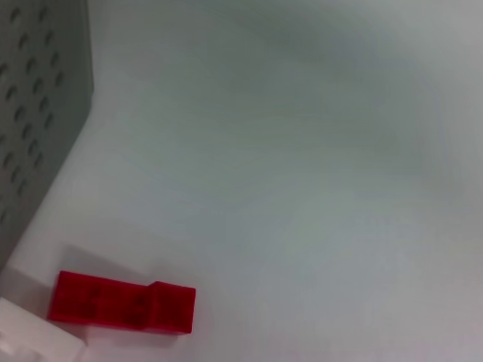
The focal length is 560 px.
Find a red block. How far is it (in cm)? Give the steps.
Pixel: (122, 301)
Edges: (53, 295), (194, 312)
Apparent size = sqrt((194 - 53)^2 + (312 - 295)^2) = 142 px
Real size ≈ 4.8 cm
Distance = focal length * real size / apparent size = 560 * 4.8 / 142 = 18.9 cm
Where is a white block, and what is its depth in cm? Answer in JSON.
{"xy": [28, 333], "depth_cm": 18.0}
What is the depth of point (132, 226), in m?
0.214
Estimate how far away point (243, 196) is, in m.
0.226
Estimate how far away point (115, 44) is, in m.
0.250
